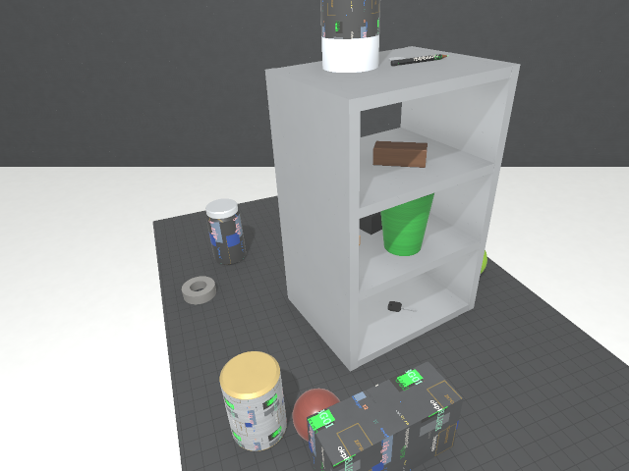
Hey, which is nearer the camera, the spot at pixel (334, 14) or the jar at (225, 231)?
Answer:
the spot at pixel (334, 14)
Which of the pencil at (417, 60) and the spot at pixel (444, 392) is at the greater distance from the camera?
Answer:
the pencil at (417, 60)
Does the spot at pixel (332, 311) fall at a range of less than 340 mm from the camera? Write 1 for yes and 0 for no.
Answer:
0
